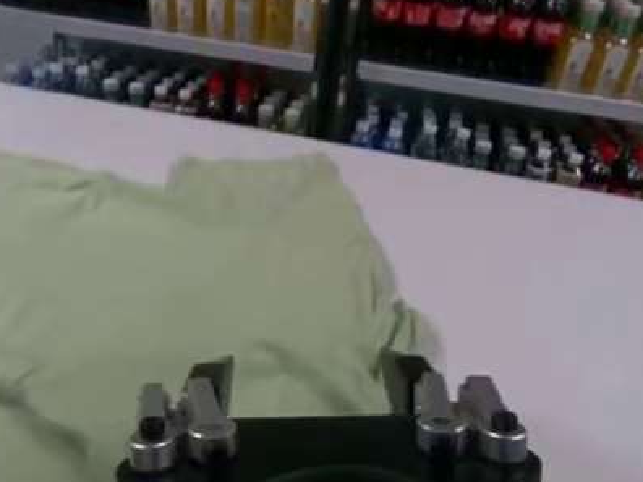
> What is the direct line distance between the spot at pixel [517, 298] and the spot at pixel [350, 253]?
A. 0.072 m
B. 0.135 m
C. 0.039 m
B
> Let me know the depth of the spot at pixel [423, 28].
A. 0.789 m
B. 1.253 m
B
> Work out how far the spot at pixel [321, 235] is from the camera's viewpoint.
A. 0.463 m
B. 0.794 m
A
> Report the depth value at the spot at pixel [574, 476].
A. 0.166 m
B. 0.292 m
B
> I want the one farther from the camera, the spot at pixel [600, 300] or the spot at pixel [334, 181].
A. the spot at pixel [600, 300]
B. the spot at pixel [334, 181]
B
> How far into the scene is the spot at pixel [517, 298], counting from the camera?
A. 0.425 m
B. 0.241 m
A
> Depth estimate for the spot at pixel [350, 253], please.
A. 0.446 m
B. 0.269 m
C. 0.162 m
A
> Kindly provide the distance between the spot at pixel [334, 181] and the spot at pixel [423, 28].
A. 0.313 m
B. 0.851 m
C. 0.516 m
B
